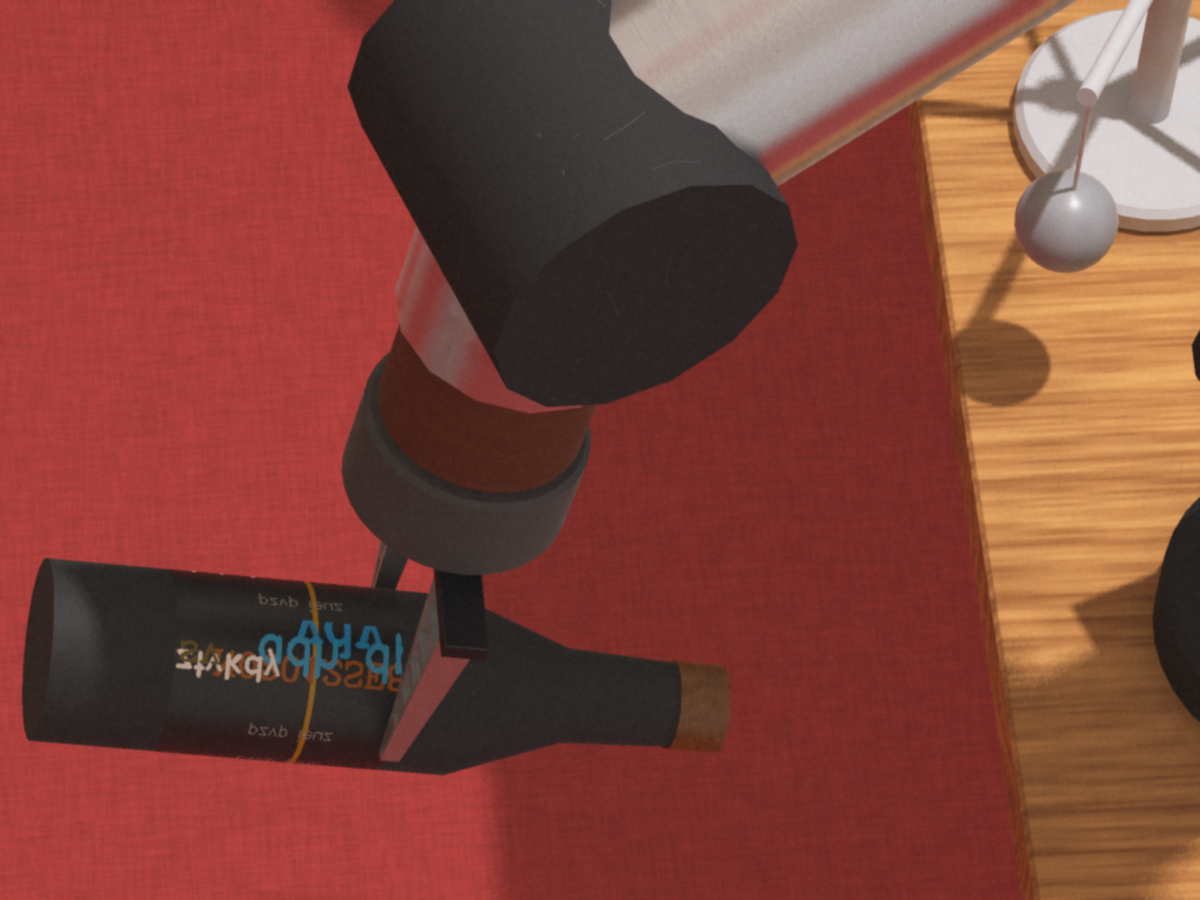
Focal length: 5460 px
quick q: the ball at (1066,221) farther from cam than the spot at (454,592)? Reply YES or NO.
YES
closest to cam between the bottle at (323,675) and the spot at (44,58)?
the bottle at (323,675)
How much further from the lens than the spot at (636,198) is the spot at (1194,204) (m)?
0.64 m
Estimate the distance between the camera and the spot at (1132,95). Answer in m.
2.21 m
Are the camera and the spot at (1088,132) less than 3 m apart? Reply YES or NO.
YES
What's the camera's distance to the spot at (904,179) (m)?
3.14 m
How far is it from the bottle at (323,675) over to the spot at (636,198) (m)?
0.28 m
